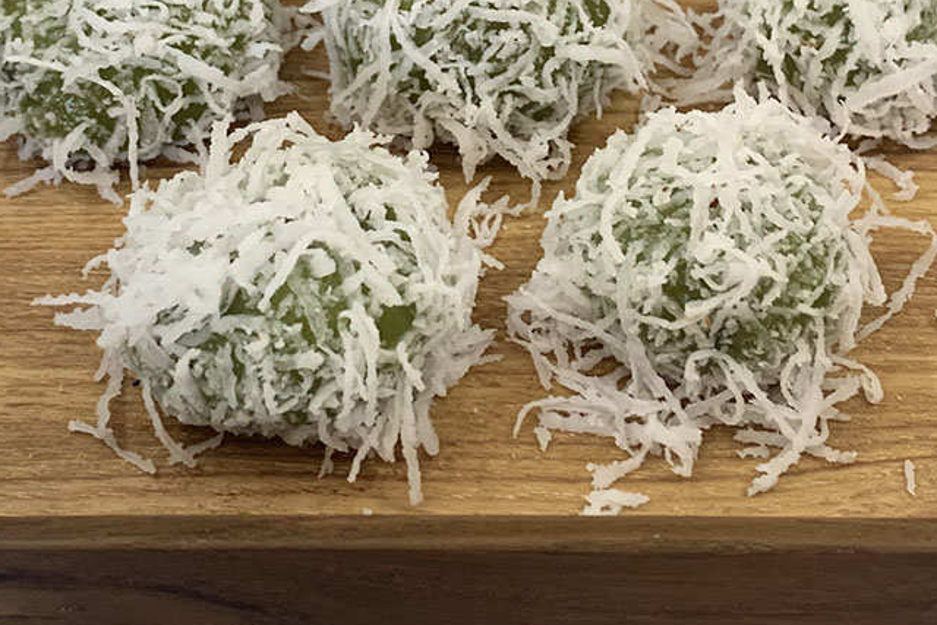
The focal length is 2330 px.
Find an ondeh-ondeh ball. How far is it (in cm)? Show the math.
Pixel: (295, 296)
Edge pixels: (59, 318), (478, 278)
Size in the image = sqrt((478 - 59)**2 + (318 - 278)**2) = 421 px
True size ~ 5.4 cm
Distance from the camera = focal length * true size / size in the image = 2330 * 5.4 / 421 = 29.9 cm
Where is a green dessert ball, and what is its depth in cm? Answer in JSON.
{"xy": [122, 28], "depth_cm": 34.2}
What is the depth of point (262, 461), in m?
0.308
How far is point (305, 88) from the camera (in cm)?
37.0
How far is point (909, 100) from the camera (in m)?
0.347
